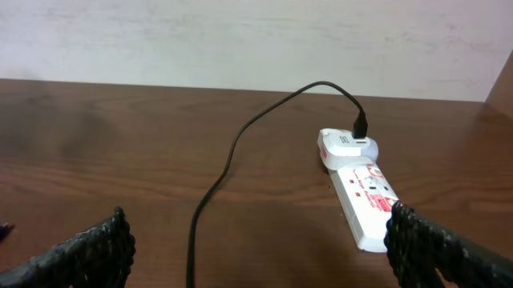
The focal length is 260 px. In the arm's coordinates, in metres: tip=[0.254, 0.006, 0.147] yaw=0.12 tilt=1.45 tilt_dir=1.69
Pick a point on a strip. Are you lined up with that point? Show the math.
Strip: pixel (365, 204)
Where the gripper would land if lowered straight down: below the image
Offset right in the image: about 0.125 m
Offset up in the image: about 0.145 m
Image right, in the arm's axes = (cos(yaw), sin(yaw)) = (cos(0.12), sin(0.12)) = (0.993, 0.120)
Image up, in the arm's axes = (-sin(yaw), cos(yaw)) = (-0.120, 0.993)
Move = offset right * image right + offset up * image up = 0.125 * (0.993, 0.120) + 0.145 * (-0.120, 0.993) = (0.107, 0.159) m
New position = tip + move = (0.254, 0.006) + (0.107, 0.159) = (0.361, 0.165) m
Distance to move = sqrt(0.107^2 + 0.159^2) = 0.192 m
Lined up (within 0.02 m)? 0.192 >= 0.02, so no
